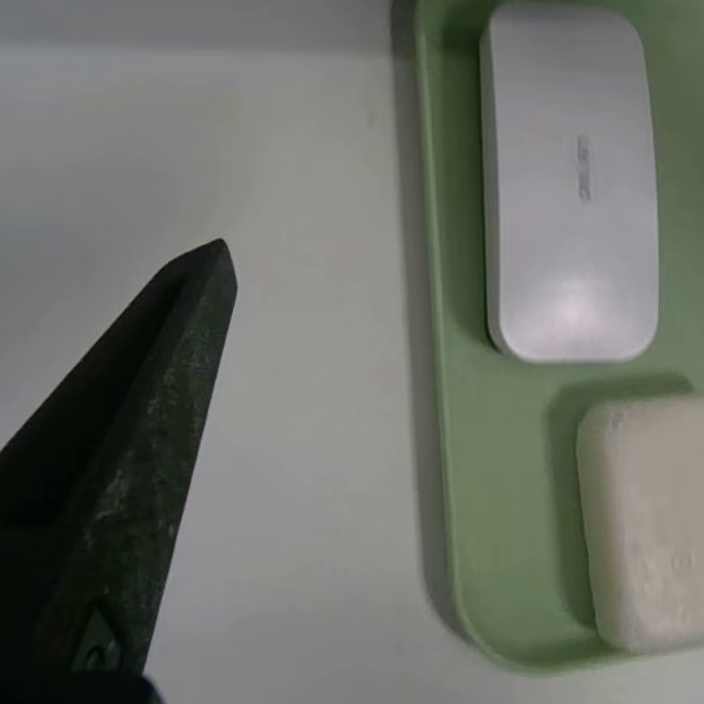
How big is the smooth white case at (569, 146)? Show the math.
Physical size ≈ 12.8 cm
Endpoints: (566, 4), (575, 361)
Apparent size = √((575 − 566)² + (361 − 4)²) = 357 px
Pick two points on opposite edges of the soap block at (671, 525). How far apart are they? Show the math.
Physical size ≈ 8.5 cm
Endpoints: (657, 398), (685, 645)
Apparent size = √((685 − 657)² + (645 − 398)²) = 249 px
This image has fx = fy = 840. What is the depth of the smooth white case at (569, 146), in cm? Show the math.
Depth = focal length × physical size / apparent size = 840 × 12.8 / 357 = 30.1 cm
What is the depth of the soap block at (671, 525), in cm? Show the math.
Depth = focal length × physical size / apparent size = 840 × 8.5 / 249 = 28.7 cm
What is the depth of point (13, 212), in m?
0.269
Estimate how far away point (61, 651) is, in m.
0.067
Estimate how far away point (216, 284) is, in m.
0.115
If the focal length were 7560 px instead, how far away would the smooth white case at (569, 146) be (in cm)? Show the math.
Depth = focal length × physical size / apparent size = 7560 × 12.8 / 357 = 271.1 cm
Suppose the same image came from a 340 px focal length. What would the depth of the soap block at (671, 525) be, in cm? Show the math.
Depth = focal length × physical size / apparent size = 340 × 8.5 / 249 = 11.6 cm
